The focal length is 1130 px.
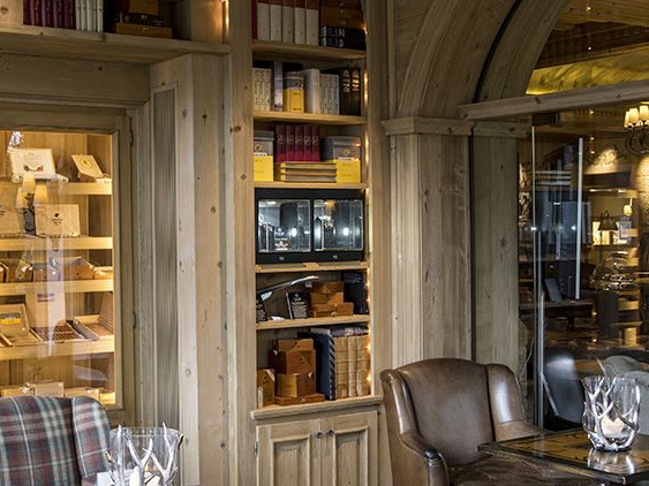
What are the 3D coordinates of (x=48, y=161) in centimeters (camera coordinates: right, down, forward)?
(-141, -42, 570)

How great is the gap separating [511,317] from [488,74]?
4.46 feet

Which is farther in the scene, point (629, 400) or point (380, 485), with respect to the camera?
point (380, 485)

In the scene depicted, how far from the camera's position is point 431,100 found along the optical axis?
618 cm

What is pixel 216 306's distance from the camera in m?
5.70

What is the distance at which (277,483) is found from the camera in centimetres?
582

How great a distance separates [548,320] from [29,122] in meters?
2.85

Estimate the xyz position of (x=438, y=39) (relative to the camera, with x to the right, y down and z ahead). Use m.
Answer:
(0.59, -1.07, 6.03)

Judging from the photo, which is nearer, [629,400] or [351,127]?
[629,400]

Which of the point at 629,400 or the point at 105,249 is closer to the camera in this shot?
the point at 629,400

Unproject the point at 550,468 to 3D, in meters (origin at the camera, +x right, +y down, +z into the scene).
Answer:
(0.89, 0.90, 4.58)

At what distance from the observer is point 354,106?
20.7 ft

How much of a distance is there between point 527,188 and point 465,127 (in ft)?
1.72

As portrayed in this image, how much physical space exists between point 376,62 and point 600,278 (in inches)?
66.6

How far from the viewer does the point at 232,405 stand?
5712 millimetres

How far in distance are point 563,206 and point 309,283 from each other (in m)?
1.39

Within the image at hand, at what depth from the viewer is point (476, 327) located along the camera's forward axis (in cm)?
641

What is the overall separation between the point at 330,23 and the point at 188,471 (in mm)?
2501

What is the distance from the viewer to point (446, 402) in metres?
5.51

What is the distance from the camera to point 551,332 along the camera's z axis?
235 inches

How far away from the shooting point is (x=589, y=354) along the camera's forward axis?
18.9 feet
